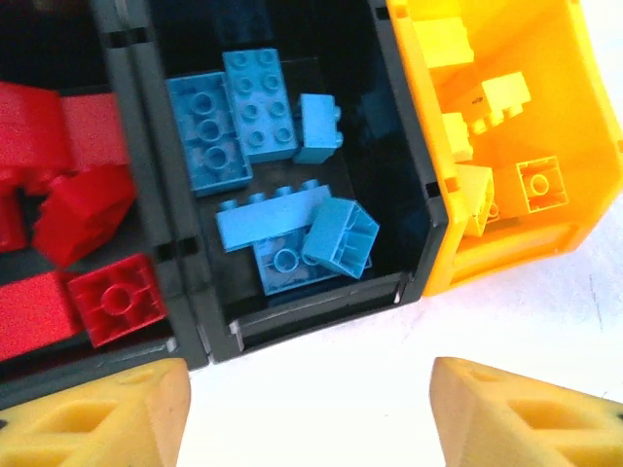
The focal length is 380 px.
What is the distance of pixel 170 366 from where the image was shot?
0.275 ft

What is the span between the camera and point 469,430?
7.3cm

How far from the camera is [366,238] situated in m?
0.20

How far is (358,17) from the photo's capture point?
0.620ft

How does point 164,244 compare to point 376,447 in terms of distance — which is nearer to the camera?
point 164,244

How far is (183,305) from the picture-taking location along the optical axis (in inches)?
5.98

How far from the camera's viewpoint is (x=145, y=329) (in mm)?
182

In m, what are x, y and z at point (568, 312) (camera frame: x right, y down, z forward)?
(0.194, 0.058, 0.280)

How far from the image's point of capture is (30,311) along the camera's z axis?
0.17 m

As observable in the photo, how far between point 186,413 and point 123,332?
0.314 ft

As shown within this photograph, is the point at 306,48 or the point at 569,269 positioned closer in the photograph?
the point at 306,48

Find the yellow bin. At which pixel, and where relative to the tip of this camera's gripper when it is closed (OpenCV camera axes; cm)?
(584, 126), offset (15.8, -9.7, 12.3)

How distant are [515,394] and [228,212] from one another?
153mm

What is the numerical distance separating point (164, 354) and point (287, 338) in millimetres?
61

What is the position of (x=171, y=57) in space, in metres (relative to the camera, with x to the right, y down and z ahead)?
(-0.076, -0.101, 0.216)

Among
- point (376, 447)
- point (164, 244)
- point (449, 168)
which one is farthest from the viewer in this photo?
point (376, 447)

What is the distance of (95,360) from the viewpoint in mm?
168

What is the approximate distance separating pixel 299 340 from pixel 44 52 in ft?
0.67
